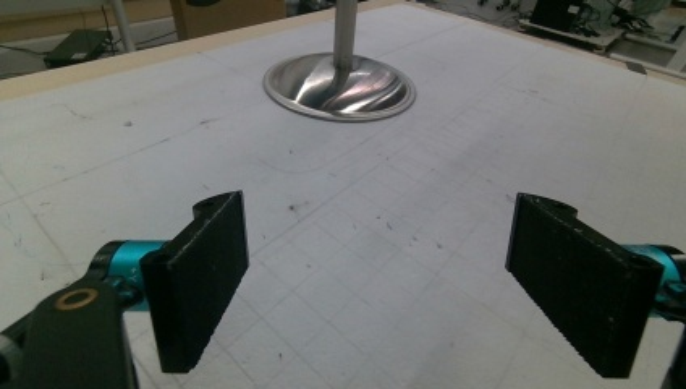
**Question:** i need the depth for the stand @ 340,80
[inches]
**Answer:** 13.4 inches.

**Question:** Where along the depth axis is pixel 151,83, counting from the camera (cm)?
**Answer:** 32.1 centimeters.

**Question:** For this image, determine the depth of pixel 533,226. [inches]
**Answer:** 3.6 inches.

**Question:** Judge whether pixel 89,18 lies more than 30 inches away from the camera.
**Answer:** Yes.

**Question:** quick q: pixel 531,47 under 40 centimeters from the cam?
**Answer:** No.

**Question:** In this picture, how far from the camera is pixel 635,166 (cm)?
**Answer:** 29.6 centimeters.

